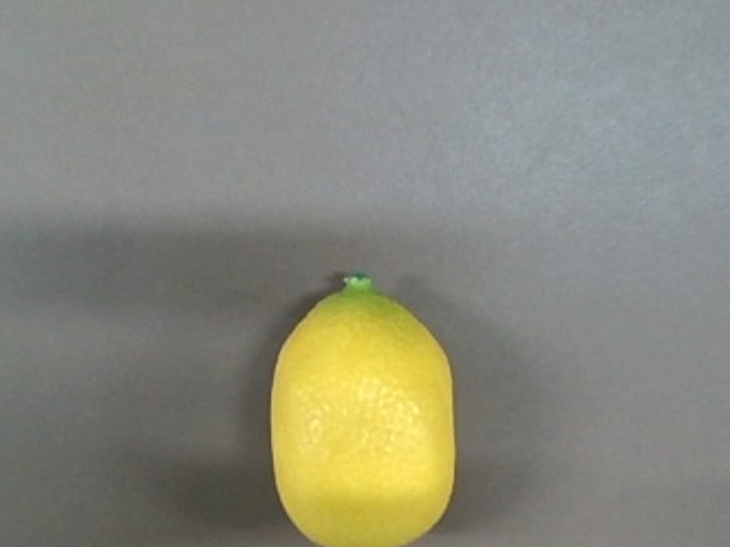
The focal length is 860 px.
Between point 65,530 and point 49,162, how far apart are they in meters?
0.137

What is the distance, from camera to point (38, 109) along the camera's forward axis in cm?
30.7

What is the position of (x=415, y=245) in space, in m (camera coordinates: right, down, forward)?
(0.018, -0.009, 0.301)

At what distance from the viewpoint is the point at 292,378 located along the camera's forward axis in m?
0.262

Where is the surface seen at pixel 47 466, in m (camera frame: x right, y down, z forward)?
(-0.119, 0.073, 0.321)

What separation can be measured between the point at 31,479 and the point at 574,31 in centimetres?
25.3

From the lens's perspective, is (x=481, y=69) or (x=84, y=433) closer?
(x=481, y=69)

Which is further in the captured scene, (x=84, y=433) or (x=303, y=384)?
(x=84, y=433)

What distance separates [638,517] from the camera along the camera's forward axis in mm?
305

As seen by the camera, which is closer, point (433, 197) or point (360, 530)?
point (360, 530)

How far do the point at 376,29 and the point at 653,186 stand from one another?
10.8 cm

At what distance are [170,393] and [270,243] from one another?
0.219 feet

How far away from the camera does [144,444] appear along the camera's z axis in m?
0.317

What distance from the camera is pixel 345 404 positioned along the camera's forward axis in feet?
0.830

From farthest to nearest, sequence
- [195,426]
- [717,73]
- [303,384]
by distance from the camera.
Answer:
[195,426], [717,73], [303,384]

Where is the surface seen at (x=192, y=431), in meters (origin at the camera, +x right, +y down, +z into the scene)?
(-0.063, 0.059, 0.315)

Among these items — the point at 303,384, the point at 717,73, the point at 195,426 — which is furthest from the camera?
the point at 195,426

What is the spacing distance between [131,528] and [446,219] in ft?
0.544

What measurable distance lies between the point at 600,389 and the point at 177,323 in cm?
15.4

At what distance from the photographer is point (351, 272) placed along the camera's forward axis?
303 mm

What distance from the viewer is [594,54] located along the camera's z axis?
0.290 m

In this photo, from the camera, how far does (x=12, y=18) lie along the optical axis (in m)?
0.304

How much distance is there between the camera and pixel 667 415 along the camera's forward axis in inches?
11.82
